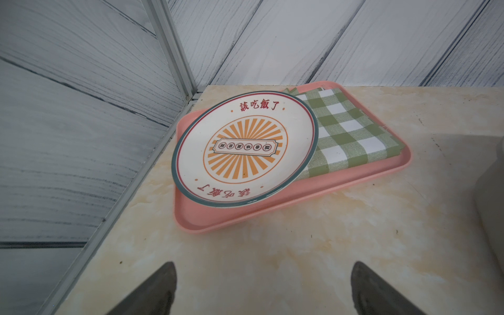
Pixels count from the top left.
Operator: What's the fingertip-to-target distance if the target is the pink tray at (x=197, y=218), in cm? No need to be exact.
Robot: 13 centimetres.
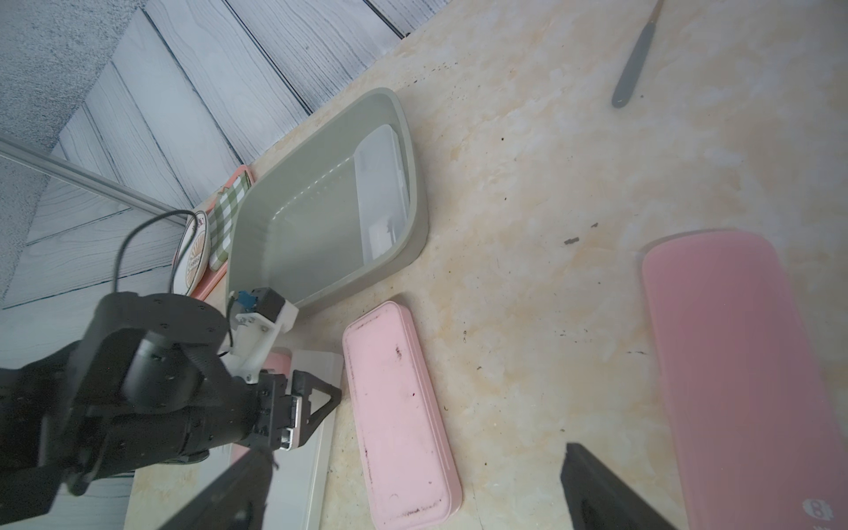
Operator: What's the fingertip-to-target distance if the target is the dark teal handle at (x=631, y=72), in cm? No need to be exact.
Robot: 37 centimetres.
